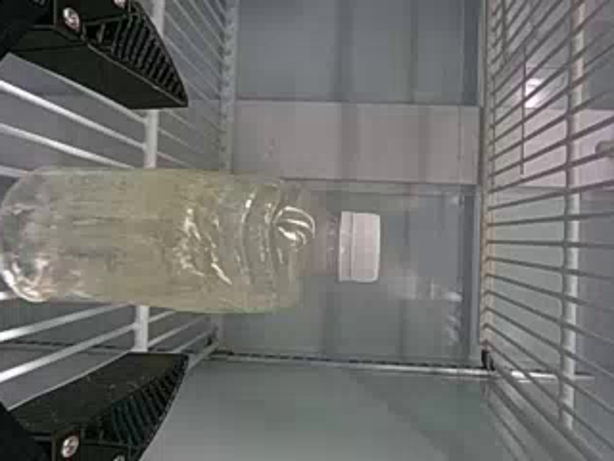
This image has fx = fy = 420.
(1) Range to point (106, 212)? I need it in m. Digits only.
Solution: 0.168
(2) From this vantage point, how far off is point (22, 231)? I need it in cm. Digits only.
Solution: 17.0
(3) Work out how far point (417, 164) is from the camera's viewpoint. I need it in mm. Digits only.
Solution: 436
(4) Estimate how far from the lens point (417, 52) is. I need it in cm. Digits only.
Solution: 45.1
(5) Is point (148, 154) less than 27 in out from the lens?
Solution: yep
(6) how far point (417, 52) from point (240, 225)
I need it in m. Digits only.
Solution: 0.381
